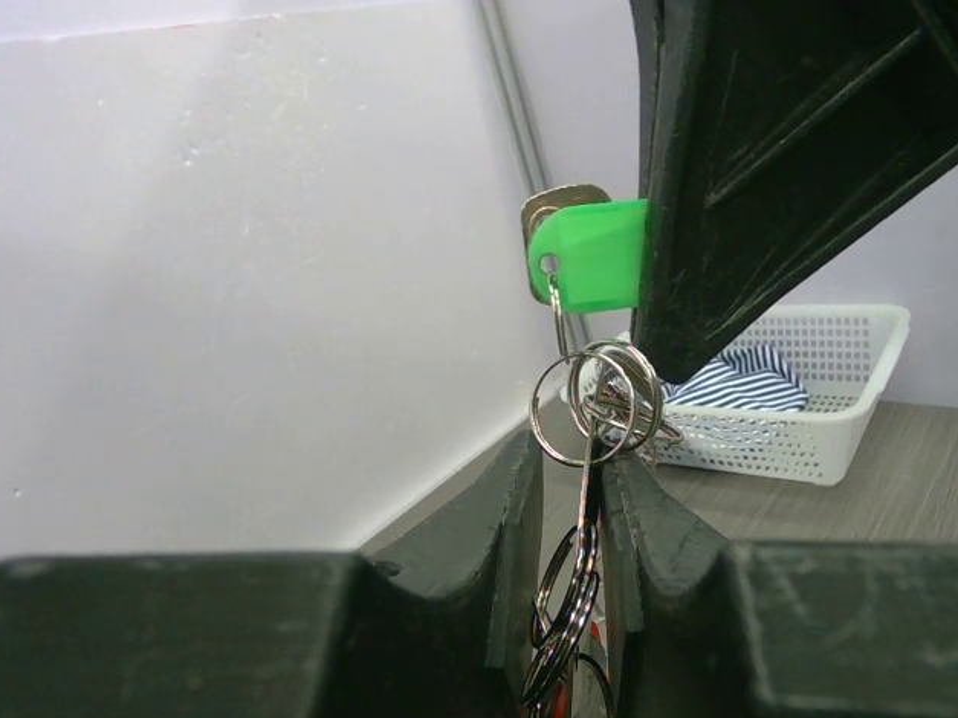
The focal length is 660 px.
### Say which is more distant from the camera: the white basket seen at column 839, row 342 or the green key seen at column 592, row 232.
white basket

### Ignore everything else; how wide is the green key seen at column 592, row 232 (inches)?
0.9

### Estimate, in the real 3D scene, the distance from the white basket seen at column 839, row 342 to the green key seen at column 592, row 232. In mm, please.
733

